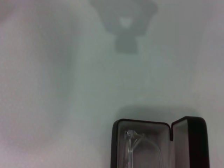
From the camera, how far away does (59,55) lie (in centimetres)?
24.5

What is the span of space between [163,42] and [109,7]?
3.18 inches

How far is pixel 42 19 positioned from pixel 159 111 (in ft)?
0.575

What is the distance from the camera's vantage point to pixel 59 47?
24.7 centimetres

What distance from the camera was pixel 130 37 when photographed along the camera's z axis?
0.869ft

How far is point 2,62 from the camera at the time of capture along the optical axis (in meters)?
0.234

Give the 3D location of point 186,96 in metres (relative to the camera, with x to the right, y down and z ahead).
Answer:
(0.088, 0.015, 0.262)

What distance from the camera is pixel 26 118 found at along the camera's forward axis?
226 millimetres

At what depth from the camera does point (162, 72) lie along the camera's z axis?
0.859ft

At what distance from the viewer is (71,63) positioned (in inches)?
9.63

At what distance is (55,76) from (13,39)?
63mm

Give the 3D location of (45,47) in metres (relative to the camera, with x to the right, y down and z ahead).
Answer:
(-0.078, -0.043, 0.245)

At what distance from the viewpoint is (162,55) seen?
0.266 meters

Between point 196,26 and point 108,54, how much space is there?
0.128m
